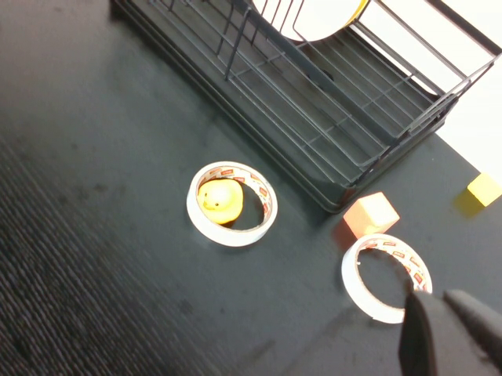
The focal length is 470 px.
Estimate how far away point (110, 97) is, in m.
0.526
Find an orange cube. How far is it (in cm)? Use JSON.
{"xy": [372, 215], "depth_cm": 51.0}
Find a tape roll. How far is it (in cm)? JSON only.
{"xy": [241, 172], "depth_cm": 51.0}
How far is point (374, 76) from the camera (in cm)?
68.8
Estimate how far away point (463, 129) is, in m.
0.689
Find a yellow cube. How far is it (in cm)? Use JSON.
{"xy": [483, 187], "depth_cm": 62.6}
